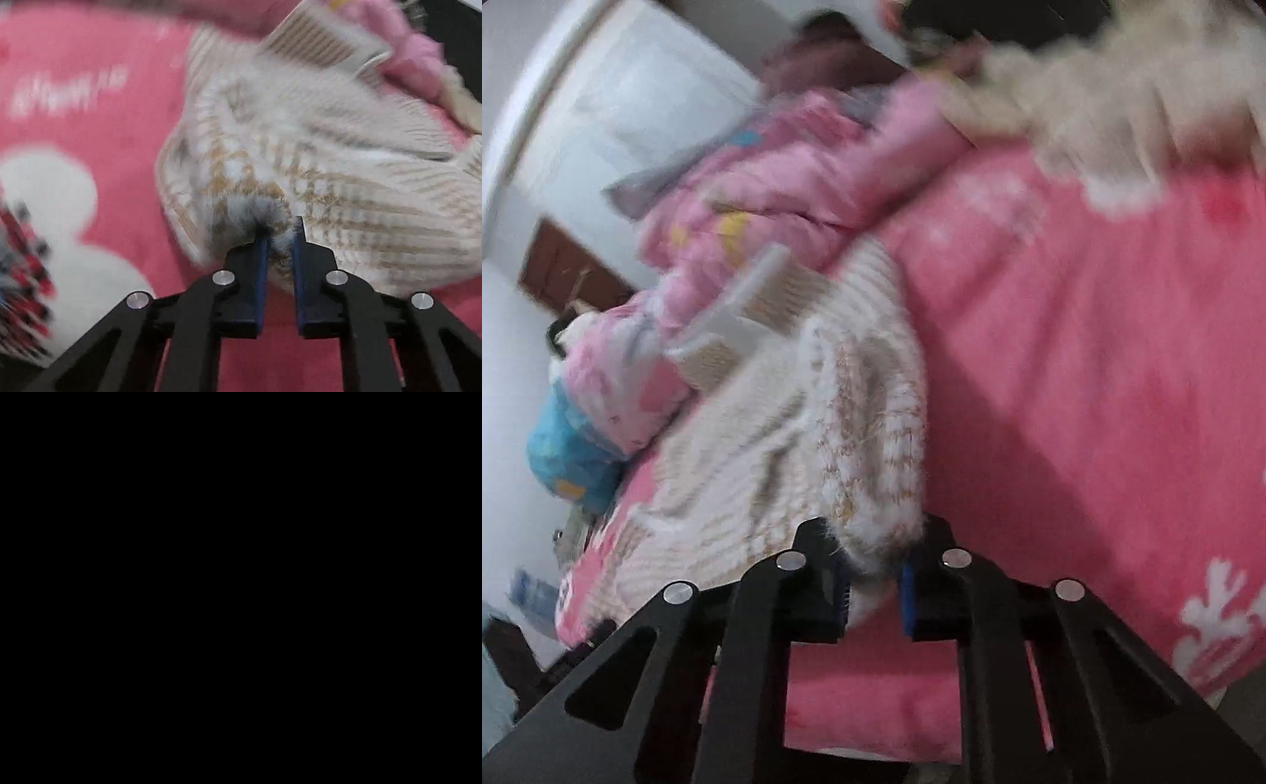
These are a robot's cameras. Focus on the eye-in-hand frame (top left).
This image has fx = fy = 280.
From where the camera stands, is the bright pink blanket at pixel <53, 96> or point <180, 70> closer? the bright pink blanket at pixel <53, 96>
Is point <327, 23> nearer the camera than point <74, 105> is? no
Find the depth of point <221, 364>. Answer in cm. around 14.3 cm
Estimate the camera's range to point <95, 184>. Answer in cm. around 18.2 cm
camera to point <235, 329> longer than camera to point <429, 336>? yes
